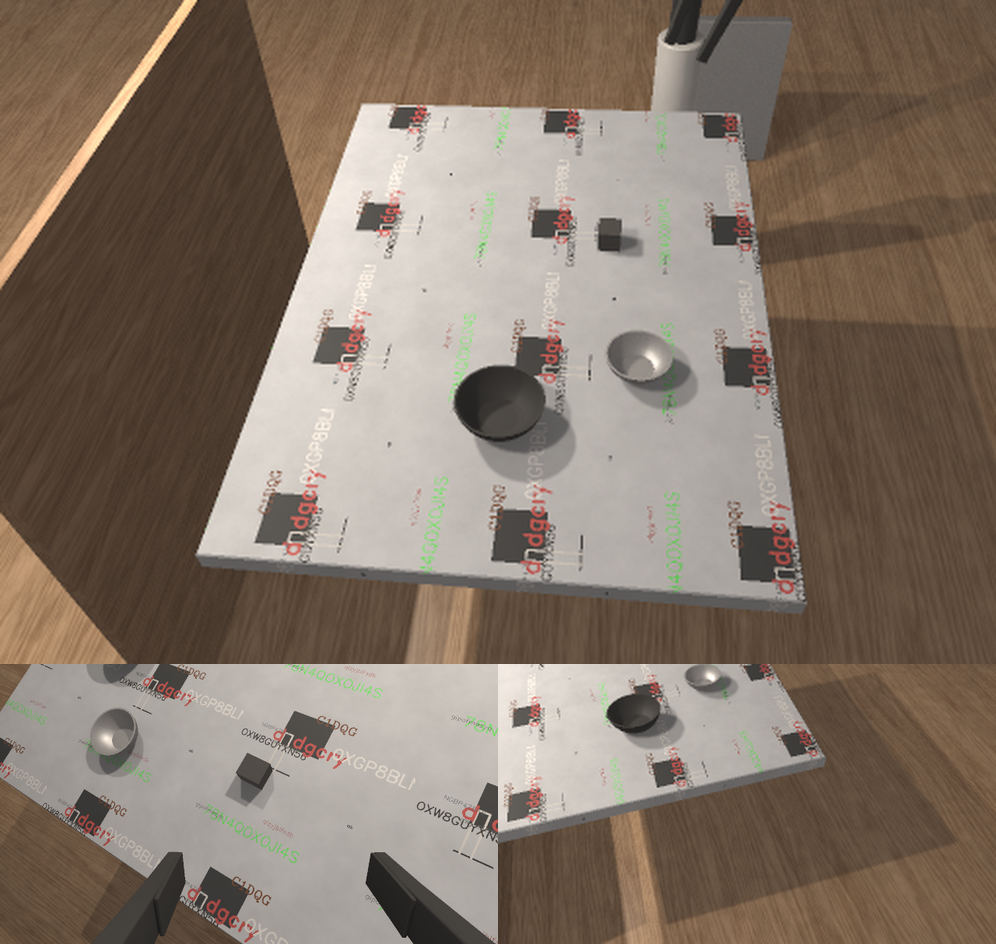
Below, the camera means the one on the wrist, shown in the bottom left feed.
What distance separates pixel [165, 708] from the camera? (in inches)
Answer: I'd estimate 18.0in.
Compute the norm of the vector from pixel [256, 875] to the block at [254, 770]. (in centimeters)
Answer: About 15.1cm.
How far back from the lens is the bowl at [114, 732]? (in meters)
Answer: Close to 0.463m.
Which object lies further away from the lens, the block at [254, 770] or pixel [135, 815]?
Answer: Pixel [135, 815].
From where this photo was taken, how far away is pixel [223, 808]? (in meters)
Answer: 0.396m, roughly.
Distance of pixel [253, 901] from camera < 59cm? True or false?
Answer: True
